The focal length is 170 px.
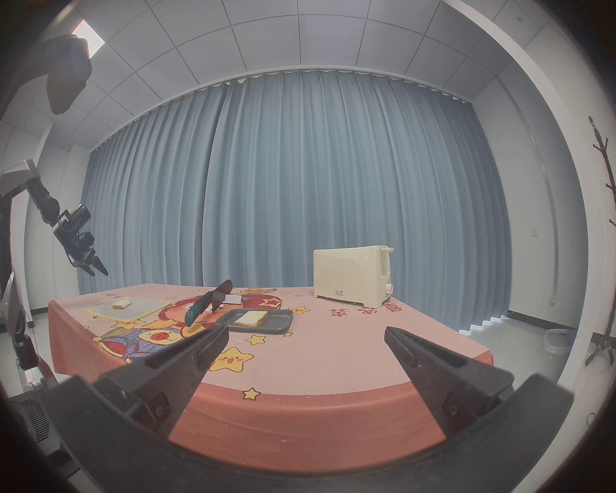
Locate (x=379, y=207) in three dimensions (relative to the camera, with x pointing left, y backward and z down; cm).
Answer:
(-55.9, -123.3, -31.6)

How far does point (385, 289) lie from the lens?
42.7 centimetres

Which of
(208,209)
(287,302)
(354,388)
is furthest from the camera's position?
(208,209)

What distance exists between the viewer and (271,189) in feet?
4.07

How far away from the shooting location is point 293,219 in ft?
4.04

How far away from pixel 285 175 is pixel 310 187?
22.4cm

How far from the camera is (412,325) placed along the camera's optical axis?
283 millimetres

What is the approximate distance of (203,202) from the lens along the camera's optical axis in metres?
1.24

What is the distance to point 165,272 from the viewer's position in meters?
1.23

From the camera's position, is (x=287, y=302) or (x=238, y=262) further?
(x=238, y=262)

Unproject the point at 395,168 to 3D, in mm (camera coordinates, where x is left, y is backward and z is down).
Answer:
(-745, -1238, -674)

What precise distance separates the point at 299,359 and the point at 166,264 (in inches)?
64.23

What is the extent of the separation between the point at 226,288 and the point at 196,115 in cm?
193.3

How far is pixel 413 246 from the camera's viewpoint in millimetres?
1220

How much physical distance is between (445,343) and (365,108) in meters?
1.83

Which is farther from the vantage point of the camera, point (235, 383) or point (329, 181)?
point (329, 181)

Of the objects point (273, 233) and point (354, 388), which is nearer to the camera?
point (354, 388)

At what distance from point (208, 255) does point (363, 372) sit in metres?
1.34

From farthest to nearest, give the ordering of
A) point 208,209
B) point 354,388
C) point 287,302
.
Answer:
point 208,209
point 287,302
point 354,388

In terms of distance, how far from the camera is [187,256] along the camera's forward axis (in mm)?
1226

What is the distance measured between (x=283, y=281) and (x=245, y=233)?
1.554 ft

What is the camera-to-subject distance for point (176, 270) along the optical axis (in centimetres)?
123.7

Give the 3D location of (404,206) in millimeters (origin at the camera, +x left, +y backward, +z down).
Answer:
(-777, -1217, -327)
